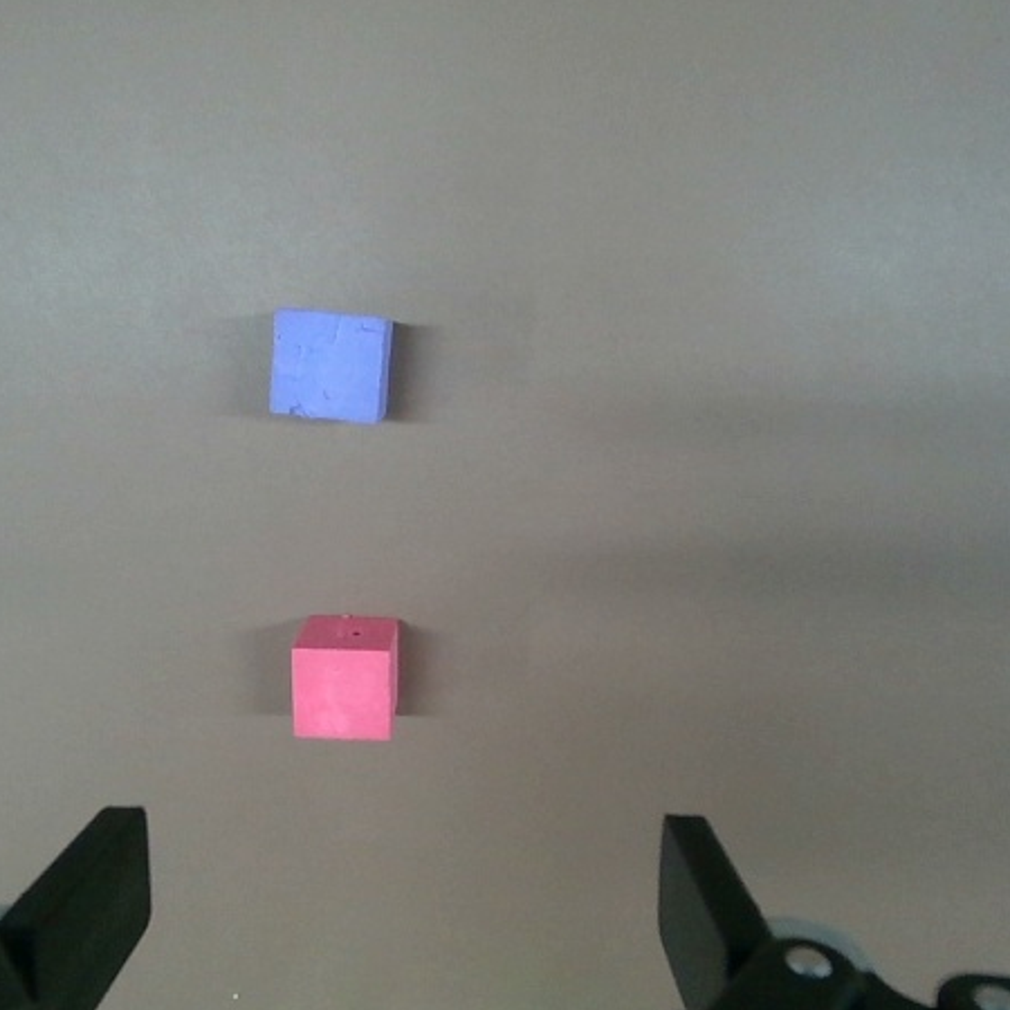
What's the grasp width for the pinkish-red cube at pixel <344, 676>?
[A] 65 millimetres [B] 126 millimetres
[A] 65 millimetres
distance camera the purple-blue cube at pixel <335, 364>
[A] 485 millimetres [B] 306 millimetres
[A] 485 millimetres
